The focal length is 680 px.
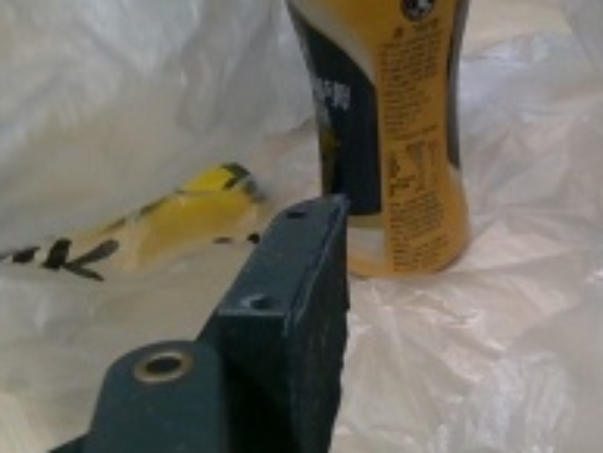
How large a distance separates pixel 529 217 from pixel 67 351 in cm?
17.6

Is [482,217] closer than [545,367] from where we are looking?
No

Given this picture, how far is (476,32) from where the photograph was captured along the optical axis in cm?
40.8

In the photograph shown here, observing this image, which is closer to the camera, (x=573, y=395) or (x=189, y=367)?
(x=189, y=367)

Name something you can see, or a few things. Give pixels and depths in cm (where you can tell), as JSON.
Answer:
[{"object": "bag", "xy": [495, 448], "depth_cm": 20.2}, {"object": "orange juice bottle", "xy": [385, 23], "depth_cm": 18.3}, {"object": "yellow packet", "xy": [179, 214]}]

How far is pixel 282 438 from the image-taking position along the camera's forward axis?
69 millimetres

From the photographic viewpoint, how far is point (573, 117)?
28.3 cm

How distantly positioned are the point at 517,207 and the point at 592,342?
6.8 cm

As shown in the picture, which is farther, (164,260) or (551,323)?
(164,260)

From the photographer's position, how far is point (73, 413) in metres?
0.240

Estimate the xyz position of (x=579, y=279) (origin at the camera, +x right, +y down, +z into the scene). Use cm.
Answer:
(10.4, 2.0, 24.2)

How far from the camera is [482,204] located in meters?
0.276

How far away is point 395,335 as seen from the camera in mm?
236

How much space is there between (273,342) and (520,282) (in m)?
0.198

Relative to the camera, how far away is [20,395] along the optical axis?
0.817 ft

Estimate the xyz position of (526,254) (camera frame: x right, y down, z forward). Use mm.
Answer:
(87, 11, 255)

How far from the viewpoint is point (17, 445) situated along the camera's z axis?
0.234 metres
